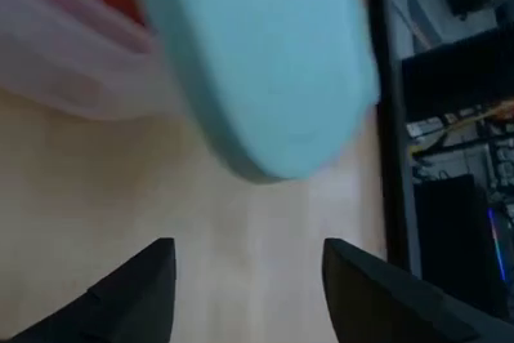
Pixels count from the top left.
Robot self-check: advance 0.007 m in gripper direction; still short of the lid at pixel [264, 54]?
Answer:
yes
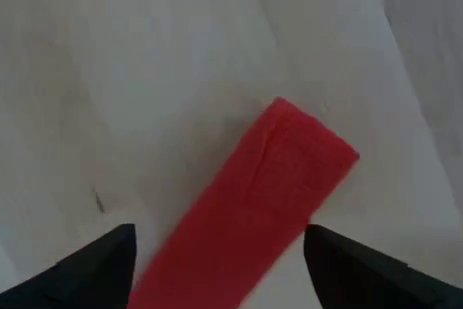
Robot self-check: advance 0.02 m in gripper direction; still short of the bandage at pixel [242, 235]?
Answer:
no
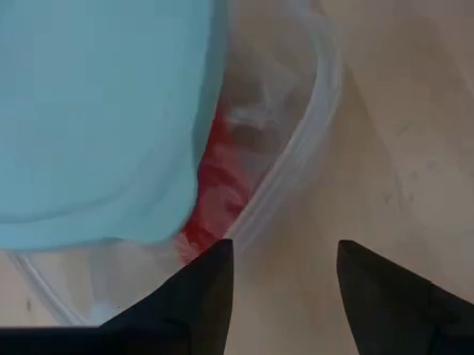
Robot self-check: advance 0.02 m in gripper direction; still short of the lid at pixel [86, 118]?
Answer:
yes
